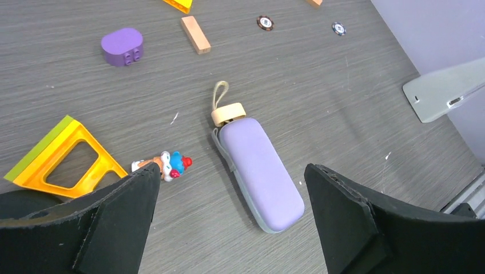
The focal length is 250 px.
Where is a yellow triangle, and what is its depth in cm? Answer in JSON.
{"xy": [63, 157], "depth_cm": 31.0}
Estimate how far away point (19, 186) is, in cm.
29.5
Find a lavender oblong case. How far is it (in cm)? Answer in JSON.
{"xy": [260, 171], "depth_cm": 36.2}
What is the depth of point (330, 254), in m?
0.113
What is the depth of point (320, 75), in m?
0.544
